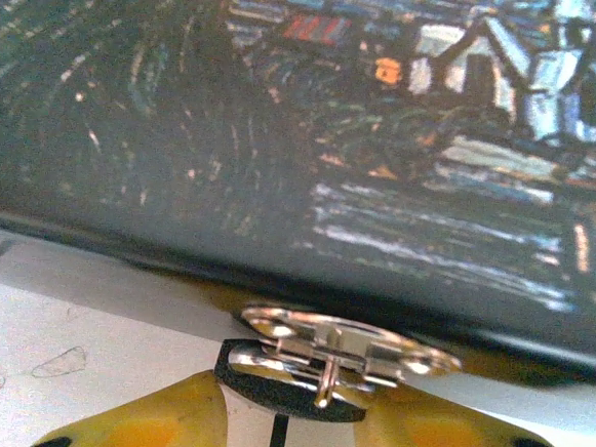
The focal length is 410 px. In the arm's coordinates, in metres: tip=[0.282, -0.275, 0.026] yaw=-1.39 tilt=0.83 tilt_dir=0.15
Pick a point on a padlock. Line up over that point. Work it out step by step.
Padlock: at (307, 372)
Spot straight below the gripper: (290, 396)
Error right in the picture: about 0.002 m
Error up in the picture: about 0.004 m
Picture right, in the arm's axes = (cos(yaw), sin(yaw)) = (cos(-1.39), sin(-1.39)) = (0.180, -0.984)
Picture up, in the arm's axes = (-sin(yaw), cos(yaw)) = (0.984, 0.180)
Move = error right * picture right + error up * picture up = 0.002 * (0.180, -0.984) + 0.004 * (0.984, 0.180) = (0.004, -0.001) m
New position = tip + move = (0.282, -0.275) + (0.004, -0.001) = (0.286, -0.276) m
Length of the move = sqrt(0.004^2 + (-0.001)^2) = 0.004 m
Lined up before the move (within 0.02 m)? 0.004 < 0.02, so yes
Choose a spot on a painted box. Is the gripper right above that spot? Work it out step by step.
Painted box: at (267, 134)
Spot straight below the gripper: (290, 396)
Error right in the picture: about -0.006 m
Error up in the picture: about 0.039 m
Picture right, in the arm's axes = (cos(yaw), sin(yaw)) = (cos(-1.39), sin(-1.39)) = (0.180, -0.984)
Picture up, in the arm's axes = (-sin(yaw), cos(yaw)) = (0.984, 0.180)
Move = error right * picture right + error up * picture up = -0.006 * (0.180, -0.984) + 0.039 * (0.984, 0.180) = (0.037, 0.013) m
New position = tip + move = (0.282, -0.275) + (0.037, 0.013) = (0.319, -0.262) m
Length of the move = sqrt(0.037^2 + 0.013^2) = 0.039 m
Lined up (within 0.02 m)? 0.039 >= 0.02, so no
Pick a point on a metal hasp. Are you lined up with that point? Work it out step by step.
Metal hasp: at (348, 339)
Spot straight below the gripper: (290, 396)
Error right in the picture: about 0.007 m
Error up in the picture: about 0.008 m
Picture right, in the arm's axes = (cos(yaw), sin(yaw)) = (cos(-1.39), sin(-1.39)) = (0.180, -0.984)
Picture up, in the arm's axes = (-sin(yaw), cos(yaw)) = (0.984, 0.180)
Move = error right * picture right + error up * picture up = 0.007 * (0.180, -0.984) + 0.008 * (0.984, 0.180) = (0.009, -0.005) m
New position = tip + move = (0.282, -0.275) + (0.009, -0.005) = (0.291, -0.280) m
Length of the move = sqrt(0.009^2 + (-0.005)^2) = 0.010 m
Lined up (within 0.02 m)? 0.010 < 0.02, so yes
